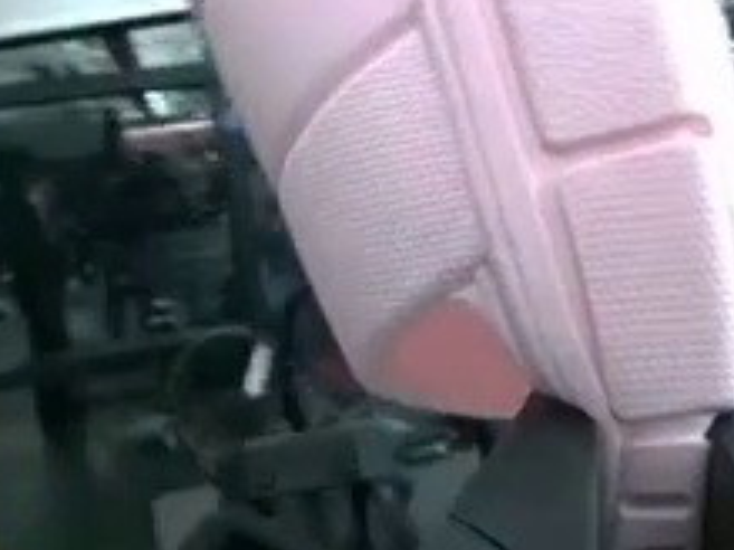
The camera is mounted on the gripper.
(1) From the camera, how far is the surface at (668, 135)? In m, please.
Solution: about 0.09 metres
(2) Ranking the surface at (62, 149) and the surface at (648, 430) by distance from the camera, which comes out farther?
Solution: the surface at (62, 149)
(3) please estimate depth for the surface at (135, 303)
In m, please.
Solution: about 3.72 metres
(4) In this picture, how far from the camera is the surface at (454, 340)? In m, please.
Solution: about 0.10 metres
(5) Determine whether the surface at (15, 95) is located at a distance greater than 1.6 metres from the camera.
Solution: yep
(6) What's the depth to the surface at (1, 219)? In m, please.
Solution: about 3.67 metres
